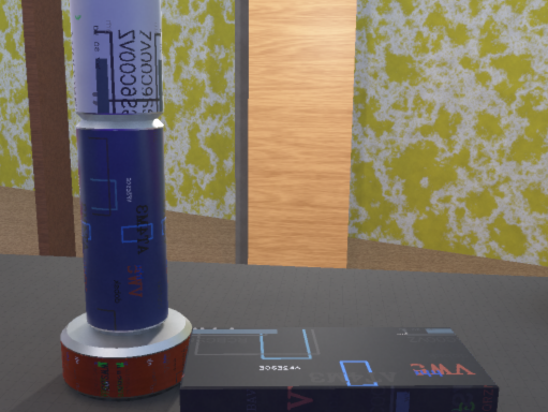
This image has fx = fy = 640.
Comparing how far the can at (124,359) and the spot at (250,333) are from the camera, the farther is the can at (124,359).
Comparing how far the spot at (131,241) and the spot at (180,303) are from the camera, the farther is the spot at (180,303).
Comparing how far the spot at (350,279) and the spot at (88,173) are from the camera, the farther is the spot at (350,279).
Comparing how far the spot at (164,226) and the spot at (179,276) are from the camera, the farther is the spot at (179,276).
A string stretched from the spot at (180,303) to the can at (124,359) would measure 181 millimetres.
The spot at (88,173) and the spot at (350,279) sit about 327 millimetres from each other.
